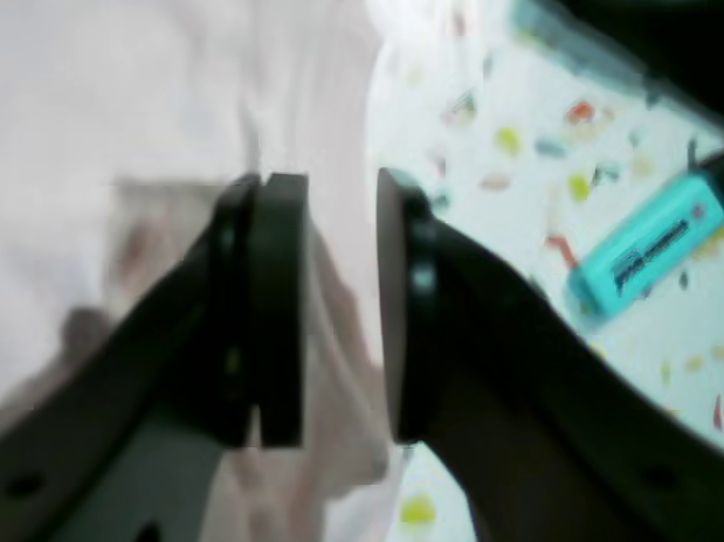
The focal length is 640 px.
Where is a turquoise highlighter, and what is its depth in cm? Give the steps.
Location: (654, 238)
Edges: (642, 205), (688, 256)
Size in the image = √((688 - 642)² + (256 - 205)²) = 69 px
Actual size ≈ 2.8 cm
Distance from the camera = focal length × actual size / size in the image = 640 × 2.8 / 69 = 26.0 cm
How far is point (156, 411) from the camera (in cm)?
6.9
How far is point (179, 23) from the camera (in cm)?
22.4
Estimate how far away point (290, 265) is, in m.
0.089
